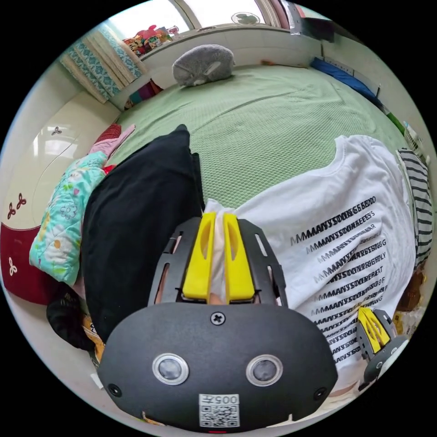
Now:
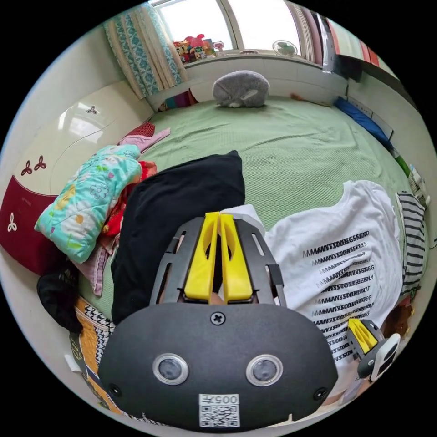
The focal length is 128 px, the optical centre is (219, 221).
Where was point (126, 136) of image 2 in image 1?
[94, 144]
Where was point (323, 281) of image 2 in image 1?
[323, 273]
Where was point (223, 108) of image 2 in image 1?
[187, 88]
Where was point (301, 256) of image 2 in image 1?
[288, 244]
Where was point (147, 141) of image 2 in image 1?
[114, 143]
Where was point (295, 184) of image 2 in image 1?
[272, 148]
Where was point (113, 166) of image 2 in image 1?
[77, 181]
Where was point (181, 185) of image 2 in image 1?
[123, 185]
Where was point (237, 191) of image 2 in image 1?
[179, 175]
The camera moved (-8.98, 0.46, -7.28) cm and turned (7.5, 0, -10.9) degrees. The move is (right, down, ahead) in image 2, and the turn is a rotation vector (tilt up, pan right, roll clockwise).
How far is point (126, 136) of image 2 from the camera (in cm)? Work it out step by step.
In image 1: (94, 144)
Lens distortion: too large to triangulate
Estimated depth ≈ 69.2 cm
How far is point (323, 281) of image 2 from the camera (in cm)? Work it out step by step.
In image 1: (323, 273)
Lens distortion: too large to triangulate
Estimated depth ≈ 24.3 cm
